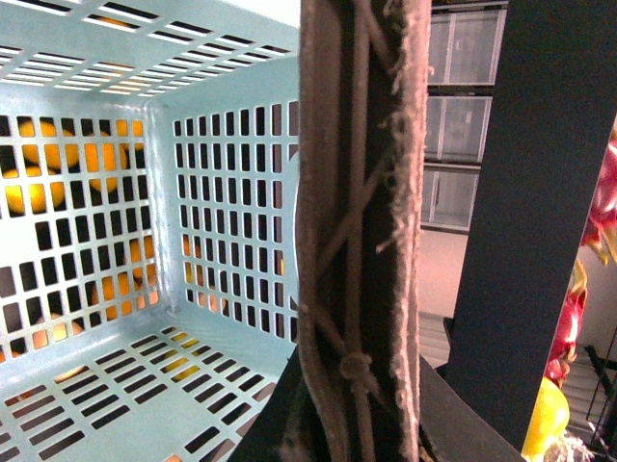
Let me know the depth of the spot at pixel (50, 91). (in inches) Digits only.
10.9
Let me know the depth of the spot at pixel (56, 137). (in inches) Digits only.
11.3
Let me know the depth of the spot at pixel (207, 354). (in inches) Digits only.
13.6
Let me know the depth of the spot at pixel (40, 250). (in inches) Digits only.
11.5
Let me know the depth of the spot at pixel (100, 356). (in inches) Digits only.
13.0
